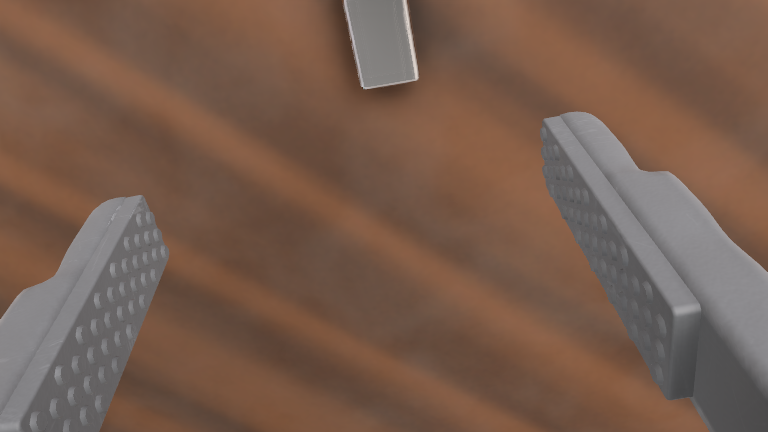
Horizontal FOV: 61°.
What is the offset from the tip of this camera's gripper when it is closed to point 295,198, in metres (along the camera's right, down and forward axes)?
(-0.027, -0.001, 0.120)

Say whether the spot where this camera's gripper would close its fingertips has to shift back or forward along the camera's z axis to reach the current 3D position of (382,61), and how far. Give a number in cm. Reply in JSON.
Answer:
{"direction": "forward", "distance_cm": 7.5}

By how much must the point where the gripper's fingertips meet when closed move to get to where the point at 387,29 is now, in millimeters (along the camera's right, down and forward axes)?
(9, -53, 69)

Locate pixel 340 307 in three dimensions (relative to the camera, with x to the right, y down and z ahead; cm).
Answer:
(-1.9, 4.0, 28.3)

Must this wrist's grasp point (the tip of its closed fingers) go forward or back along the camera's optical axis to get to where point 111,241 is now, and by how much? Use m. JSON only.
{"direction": "back", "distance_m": 0.018}

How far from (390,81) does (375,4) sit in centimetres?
2.5

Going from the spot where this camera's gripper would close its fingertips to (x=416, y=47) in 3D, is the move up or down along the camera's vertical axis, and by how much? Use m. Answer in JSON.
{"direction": "up", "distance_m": 0.052}

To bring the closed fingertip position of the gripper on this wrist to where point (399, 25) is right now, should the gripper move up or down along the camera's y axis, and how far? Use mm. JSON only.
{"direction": "up", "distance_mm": 54}

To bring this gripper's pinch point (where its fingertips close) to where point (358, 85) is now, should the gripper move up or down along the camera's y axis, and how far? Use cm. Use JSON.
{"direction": "up", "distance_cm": 4.1}

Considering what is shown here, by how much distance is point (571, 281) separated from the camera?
0.896 feet

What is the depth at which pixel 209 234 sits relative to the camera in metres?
0.264

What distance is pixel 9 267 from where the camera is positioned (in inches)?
10.82

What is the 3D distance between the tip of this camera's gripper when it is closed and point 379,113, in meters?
0.106

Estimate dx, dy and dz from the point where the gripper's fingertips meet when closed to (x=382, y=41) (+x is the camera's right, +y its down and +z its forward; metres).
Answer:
(0.007, -0.050, 0.071)

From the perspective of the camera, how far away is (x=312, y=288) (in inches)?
10.93

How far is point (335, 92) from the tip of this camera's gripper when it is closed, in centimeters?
10.5

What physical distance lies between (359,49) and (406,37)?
0.051 feet

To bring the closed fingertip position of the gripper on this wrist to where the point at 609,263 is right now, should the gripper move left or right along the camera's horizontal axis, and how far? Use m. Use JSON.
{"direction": "right", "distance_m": 0.042}

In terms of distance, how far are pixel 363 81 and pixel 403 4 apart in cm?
2.8

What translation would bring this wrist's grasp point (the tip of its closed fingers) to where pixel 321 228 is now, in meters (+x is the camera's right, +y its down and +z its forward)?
(-0.018, 0.011, 0.127)
